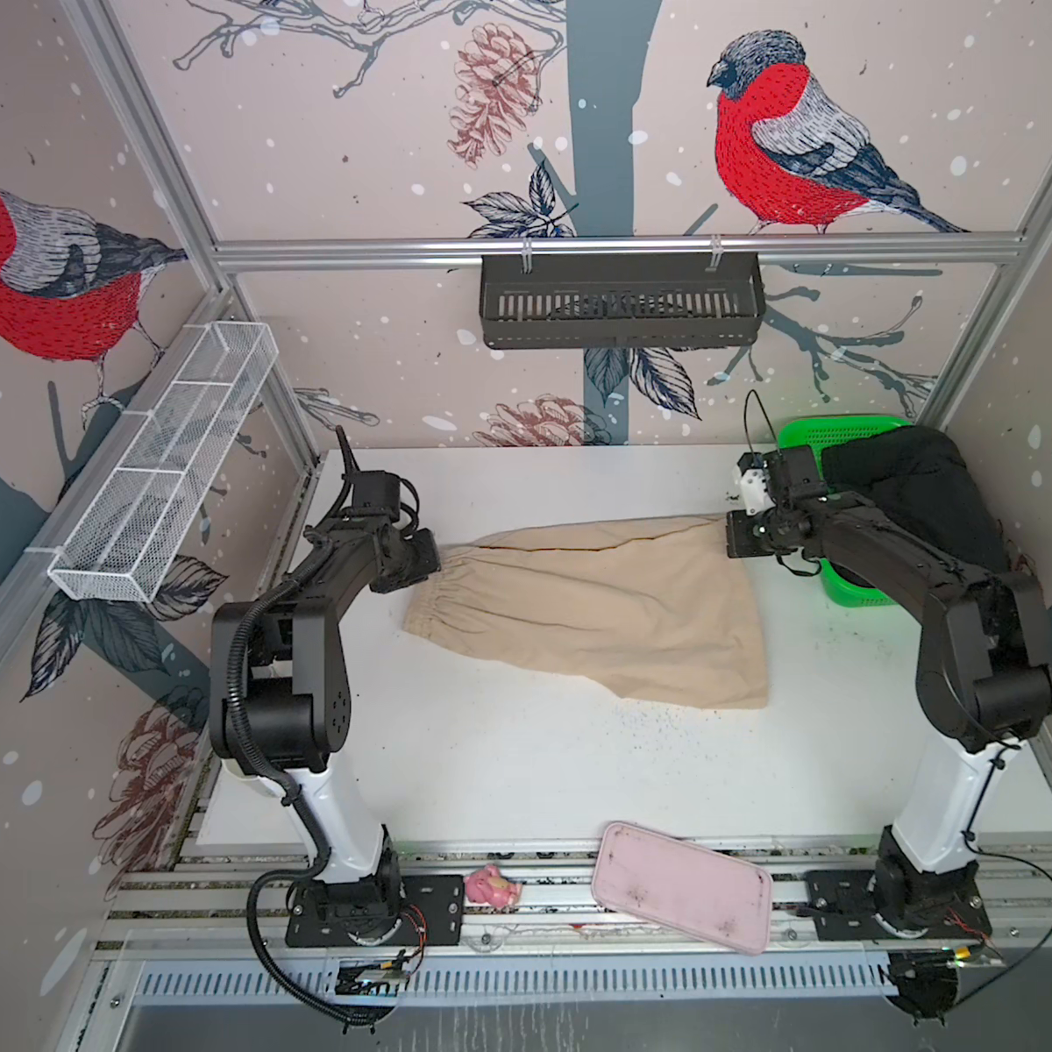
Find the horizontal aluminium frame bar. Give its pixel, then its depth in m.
(501, 252), 0.937 m
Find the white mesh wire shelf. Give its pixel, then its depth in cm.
(124, 543), 71.1 cm
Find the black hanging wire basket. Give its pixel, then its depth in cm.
(555, 300), 95.3 cm
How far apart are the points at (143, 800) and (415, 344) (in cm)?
75.8
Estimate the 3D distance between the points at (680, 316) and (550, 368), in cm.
24.1
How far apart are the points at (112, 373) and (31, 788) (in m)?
0.469
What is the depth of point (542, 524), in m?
1.083
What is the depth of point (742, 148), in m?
0.872
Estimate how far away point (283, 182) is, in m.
0.891
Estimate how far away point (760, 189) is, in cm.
90.9
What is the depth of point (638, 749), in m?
0.872
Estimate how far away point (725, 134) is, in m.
0.857
